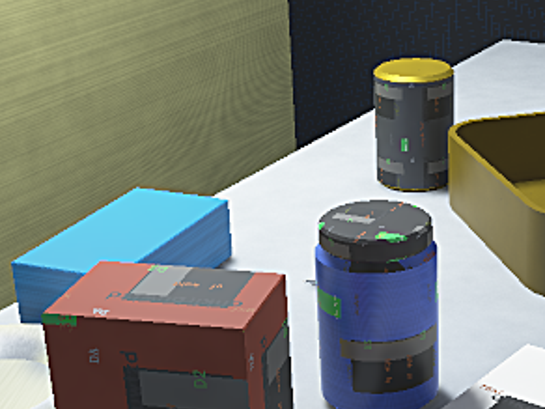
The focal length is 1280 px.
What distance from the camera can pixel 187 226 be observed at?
0.993m

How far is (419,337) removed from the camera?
779mm

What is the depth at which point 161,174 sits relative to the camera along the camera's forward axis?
5.605ft

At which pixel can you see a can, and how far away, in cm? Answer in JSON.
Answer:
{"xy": [413, 124], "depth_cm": 115.0}

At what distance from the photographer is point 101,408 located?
1.981ft

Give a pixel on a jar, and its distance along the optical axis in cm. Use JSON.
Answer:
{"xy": [377, 309], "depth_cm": 76.4}
